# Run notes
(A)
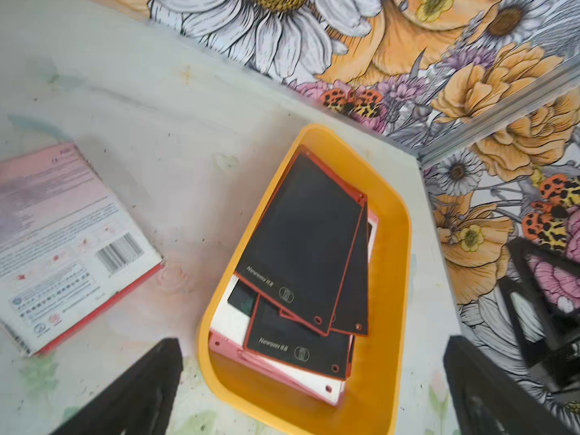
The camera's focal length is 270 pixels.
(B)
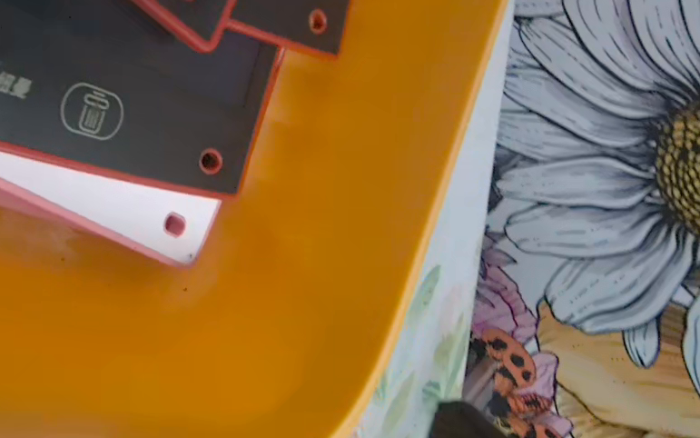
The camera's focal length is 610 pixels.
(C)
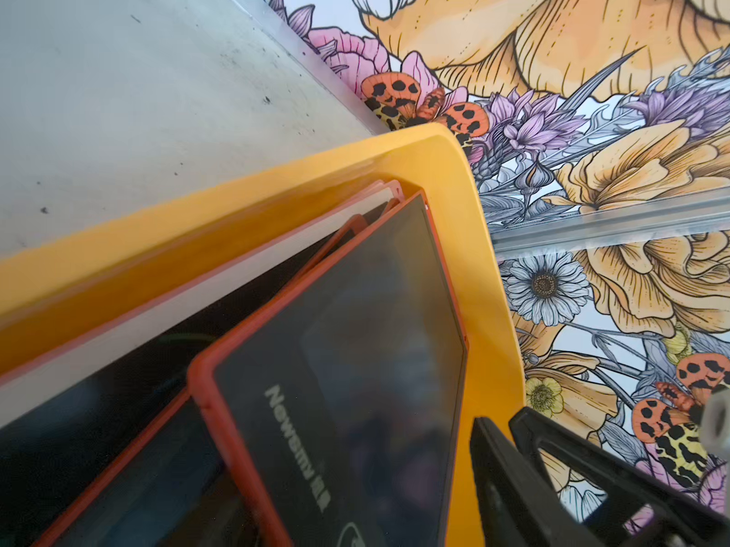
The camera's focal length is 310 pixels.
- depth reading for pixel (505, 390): 283 millimeters
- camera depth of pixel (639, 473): 131 millimeters
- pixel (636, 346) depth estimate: 412 millimeters
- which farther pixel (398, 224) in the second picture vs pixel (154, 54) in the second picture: pixel (398, 224) in the second picture
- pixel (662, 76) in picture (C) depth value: 236 millimeters
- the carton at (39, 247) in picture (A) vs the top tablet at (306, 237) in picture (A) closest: the carton
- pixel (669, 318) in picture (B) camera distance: 616 millimeters
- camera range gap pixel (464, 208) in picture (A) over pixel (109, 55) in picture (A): 317 millimeters
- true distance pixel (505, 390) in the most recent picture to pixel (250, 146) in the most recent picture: 280 millimeters
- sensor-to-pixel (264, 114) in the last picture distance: 180 millimeters
